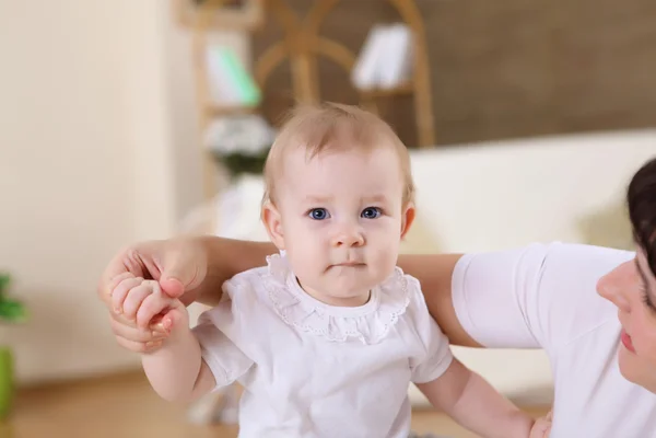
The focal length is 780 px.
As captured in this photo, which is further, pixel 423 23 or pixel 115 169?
pixel 423 23

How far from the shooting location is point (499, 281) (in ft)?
3.49

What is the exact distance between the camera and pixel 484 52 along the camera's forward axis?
13.8 ft

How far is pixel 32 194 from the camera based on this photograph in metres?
3.20

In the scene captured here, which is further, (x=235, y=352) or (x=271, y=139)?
(x=271, y=139)

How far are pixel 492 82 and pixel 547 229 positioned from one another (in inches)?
86.6

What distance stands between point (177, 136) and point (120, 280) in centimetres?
272

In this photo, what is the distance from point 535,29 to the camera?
3.90 meters

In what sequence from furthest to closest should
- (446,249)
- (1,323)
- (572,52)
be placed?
(572,52)
(1,323)
(446,249)

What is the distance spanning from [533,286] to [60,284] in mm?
2688

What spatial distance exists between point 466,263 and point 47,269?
8.49ft

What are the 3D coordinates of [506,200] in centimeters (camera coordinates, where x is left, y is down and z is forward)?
(-51, -5, 221)

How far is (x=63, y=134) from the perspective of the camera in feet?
10.7

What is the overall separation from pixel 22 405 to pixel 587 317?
268 centimetres

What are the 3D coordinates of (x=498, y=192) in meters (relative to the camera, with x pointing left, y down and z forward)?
(-0.49, -0.08, 2.23)

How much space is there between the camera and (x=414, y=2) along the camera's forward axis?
14.8 ft

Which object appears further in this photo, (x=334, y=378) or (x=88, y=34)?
(x=88, y=34)

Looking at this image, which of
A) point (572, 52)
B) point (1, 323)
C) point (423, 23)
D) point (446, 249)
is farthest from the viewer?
point (423, 23)

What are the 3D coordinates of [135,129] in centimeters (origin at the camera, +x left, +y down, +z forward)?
(86, -39, 344)

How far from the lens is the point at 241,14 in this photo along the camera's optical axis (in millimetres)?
3551

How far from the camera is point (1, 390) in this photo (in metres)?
2.92

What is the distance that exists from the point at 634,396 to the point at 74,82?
284 cm

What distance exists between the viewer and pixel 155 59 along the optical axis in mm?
3383
